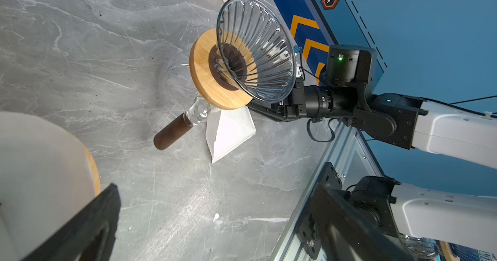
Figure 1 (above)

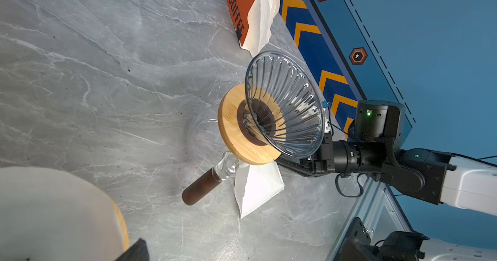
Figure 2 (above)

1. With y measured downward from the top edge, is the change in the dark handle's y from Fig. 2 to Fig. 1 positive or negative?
Negative
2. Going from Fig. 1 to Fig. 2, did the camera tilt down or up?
Up
